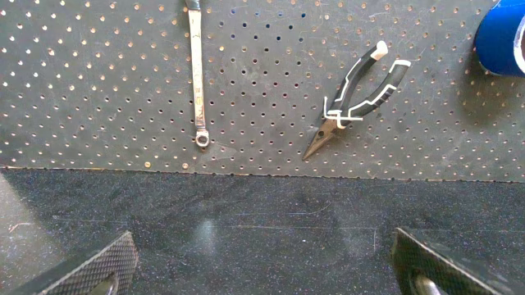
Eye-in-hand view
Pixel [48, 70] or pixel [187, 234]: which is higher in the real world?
pixel [48, 70]
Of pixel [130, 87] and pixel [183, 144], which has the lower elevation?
pixel [183, 144]
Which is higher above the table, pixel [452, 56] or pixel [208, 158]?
pixel [452, 56]
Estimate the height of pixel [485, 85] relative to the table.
13.9 centimeters
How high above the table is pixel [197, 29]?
18.7 centimeters
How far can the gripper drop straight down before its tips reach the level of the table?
14.9 centimeters
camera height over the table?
23.0 centimeters
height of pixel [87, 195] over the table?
0.0 centimeters
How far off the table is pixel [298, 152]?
3.8 centimeters
